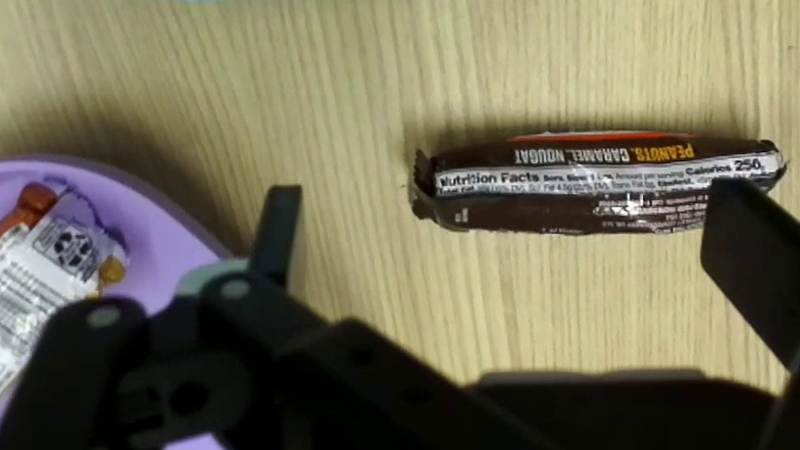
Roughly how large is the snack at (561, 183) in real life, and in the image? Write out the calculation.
True size ≈ 12.3 cm
Edge pixels: (410, 187), (778, 178)
Size in the image = √((778 − 410)² + (187 − 178)²) = 368 px
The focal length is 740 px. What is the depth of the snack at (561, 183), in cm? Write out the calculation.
Distance from the camera = focal length × true size / size in the image = 740 × 12.3 / 368 = 24.7 cm
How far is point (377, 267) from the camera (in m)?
0.289
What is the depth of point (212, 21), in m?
0.253
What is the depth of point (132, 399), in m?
0.099
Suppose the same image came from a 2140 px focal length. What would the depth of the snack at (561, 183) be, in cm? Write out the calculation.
Distance from the camera = focal length × true size / size in the image = 2140 × 12.3 / 368 = 71.5 cm
